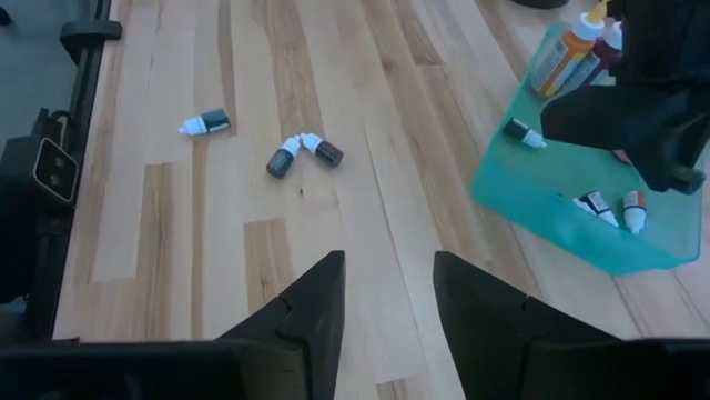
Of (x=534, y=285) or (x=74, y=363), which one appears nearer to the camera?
(x=74, y=363)

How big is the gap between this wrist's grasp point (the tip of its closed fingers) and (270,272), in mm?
220

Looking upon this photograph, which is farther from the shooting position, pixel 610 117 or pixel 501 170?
pixel 501 170

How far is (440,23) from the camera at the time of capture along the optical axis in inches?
19.79

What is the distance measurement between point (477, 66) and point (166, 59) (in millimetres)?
380

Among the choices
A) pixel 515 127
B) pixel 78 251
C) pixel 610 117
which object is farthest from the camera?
pixel 515 127

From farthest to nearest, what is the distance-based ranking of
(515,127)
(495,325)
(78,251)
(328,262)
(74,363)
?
(515,127) → (78,251) → (328,262) → (495,325) → (74,363)

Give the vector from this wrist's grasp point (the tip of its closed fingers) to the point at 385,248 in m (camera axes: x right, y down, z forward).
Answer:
(0.016, 0.023, 0.222)

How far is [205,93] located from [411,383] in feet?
1.154

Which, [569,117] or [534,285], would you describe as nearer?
[569,117]

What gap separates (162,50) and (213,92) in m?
0.092

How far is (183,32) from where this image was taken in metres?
0.435

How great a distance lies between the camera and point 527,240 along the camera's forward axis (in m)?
0.352

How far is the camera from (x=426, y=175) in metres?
0.376

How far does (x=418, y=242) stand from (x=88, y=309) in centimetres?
27.7

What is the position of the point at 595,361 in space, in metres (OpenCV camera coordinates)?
(0.030, 0.020, 0.044)

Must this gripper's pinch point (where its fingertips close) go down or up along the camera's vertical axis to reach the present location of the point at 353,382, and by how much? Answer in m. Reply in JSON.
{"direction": "down", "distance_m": 0.119}

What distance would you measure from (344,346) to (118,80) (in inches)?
14.40

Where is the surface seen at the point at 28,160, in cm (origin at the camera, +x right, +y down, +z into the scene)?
(-25.1, -3.2, 27.3)

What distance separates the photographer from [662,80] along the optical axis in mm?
232

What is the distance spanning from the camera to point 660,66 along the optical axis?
230mm

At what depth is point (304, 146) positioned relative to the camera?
37.3 centimetres

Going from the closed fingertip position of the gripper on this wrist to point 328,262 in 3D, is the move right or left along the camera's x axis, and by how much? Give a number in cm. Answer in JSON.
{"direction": "left", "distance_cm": 1.8}

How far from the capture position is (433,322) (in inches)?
11.95

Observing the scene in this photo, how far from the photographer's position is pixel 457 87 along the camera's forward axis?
1.462 feet

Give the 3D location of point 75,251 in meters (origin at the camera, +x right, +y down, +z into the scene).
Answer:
(-0.233, 0.041, 0.297)

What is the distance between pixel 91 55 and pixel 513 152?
19.14 inches
